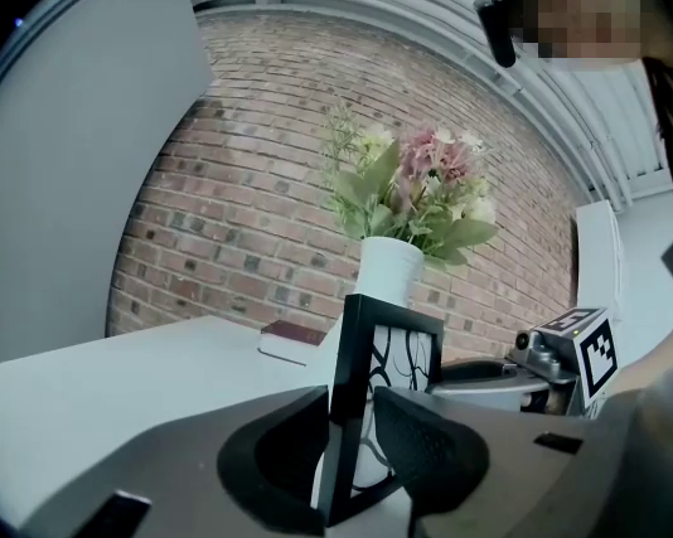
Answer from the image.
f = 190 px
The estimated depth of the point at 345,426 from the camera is 0.094 m.
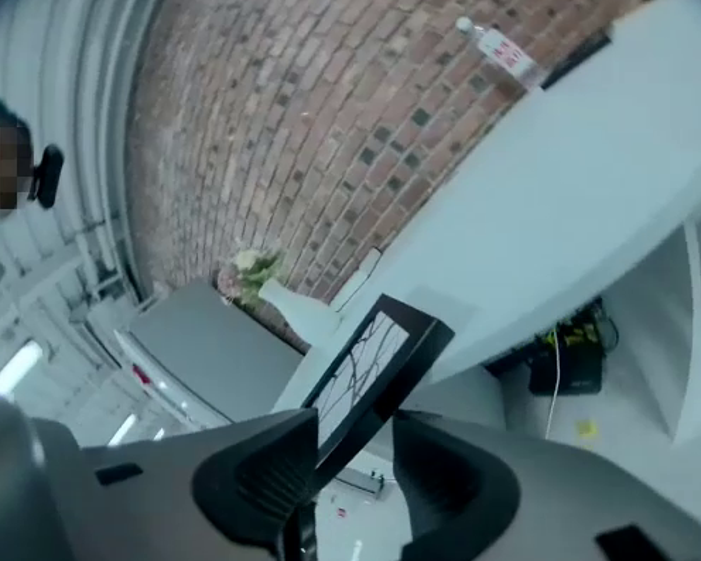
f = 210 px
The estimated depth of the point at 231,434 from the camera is 0.054 m.
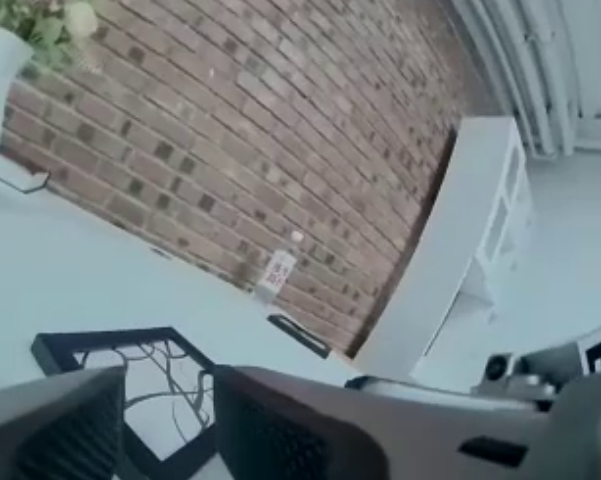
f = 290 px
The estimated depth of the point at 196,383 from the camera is 0.215 m.
